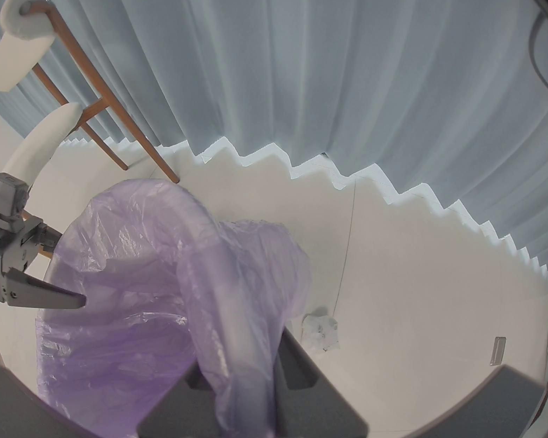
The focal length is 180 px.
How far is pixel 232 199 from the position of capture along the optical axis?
23.25 inches

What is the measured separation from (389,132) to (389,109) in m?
0.086

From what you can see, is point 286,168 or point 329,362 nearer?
point 329,362

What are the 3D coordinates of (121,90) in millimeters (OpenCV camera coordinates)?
(-514, -459, 419)

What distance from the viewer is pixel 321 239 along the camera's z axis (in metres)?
0.527

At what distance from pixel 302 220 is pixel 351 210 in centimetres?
16.3

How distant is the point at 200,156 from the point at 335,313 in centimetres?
72.5

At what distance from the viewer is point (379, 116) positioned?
1.193ft

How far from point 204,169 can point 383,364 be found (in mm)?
858

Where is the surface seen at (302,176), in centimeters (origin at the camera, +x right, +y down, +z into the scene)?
(9.8, -14.5, 61.5)

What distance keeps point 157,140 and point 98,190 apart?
388mm

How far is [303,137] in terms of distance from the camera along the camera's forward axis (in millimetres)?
493

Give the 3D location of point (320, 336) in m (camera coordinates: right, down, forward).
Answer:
(0.113, 0.266, 0.367)

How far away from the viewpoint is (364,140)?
1.466 ft

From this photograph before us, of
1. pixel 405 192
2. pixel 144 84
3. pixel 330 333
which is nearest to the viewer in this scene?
pixel 330 333

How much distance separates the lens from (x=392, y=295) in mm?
450

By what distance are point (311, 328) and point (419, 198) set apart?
57.3 cm

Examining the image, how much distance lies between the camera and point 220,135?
0.662 meters

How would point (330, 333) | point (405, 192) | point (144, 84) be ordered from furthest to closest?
point (405, 192), point (144, 84), point (330, 333)

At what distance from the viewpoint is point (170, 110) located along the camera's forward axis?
545 millimetres

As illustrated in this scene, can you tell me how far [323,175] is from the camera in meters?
0.614

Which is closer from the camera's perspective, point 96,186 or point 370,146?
point 370,146

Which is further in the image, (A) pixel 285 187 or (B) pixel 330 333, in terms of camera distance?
(A) pixel 285 187
